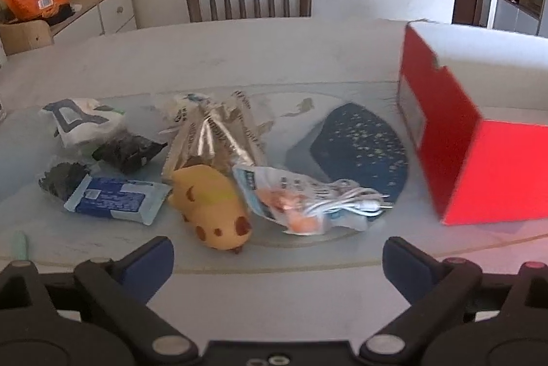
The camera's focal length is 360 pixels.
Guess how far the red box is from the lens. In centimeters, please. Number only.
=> 21.7
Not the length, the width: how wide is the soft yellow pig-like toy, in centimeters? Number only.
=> 4.4
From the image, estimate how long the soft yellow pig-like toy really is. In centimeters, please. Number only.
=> 7.8
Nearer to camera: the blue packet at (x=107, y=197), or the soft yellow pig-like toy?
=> soft yellow pig-like toy
